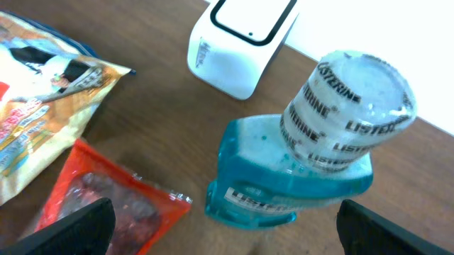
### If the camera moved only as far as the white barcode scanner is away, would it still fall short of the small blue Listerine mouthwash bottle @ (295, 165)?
no

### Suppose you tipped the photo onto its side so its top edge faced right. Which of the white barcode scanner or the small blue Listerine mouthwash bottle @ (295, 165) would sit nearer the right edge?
the white barcode scanner

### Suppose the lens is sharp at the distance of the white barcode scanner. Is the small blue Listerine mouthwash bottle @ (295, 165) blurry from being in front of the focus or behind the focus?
in front of the focus

